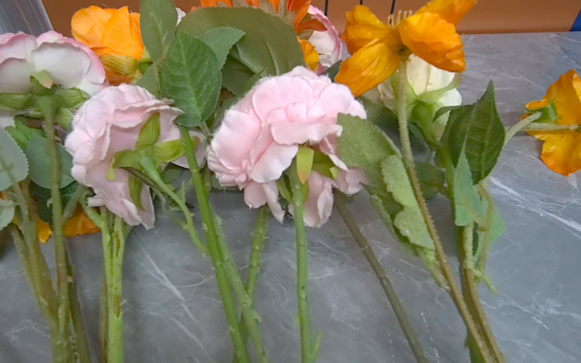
Input: The spot at <450, 362> is how far from the camera? No need to be exact. Say it as you would aloud.
Output: seventeen centimetres
Input: What is the depth value of the spot at <300, 137>? No need to be exact. Say it as you would aloud.
Output: sixteen centimetres
Input: Give an estimate of the distance between the spot at <450, 362> and the spot at <239, 123>. No need to be exact. Say it as you would aloud.
Output: fourteen centimetres
Input: What's the depth to the spot at <239, 123>? No need to be exact. Say it as you would aloud.
Output: sixteen centimetres
Input: Now find how far the spot at <20, 6> is from the spot at <300, 137>. No need to be exact. Say it as you would aloud.
Output: forty-one centimetres
Input: From this vantage point, how far off is the spot at <273, 252>? No need to be exact. Say it as you would aloud.
Output: twenty-one centimetres
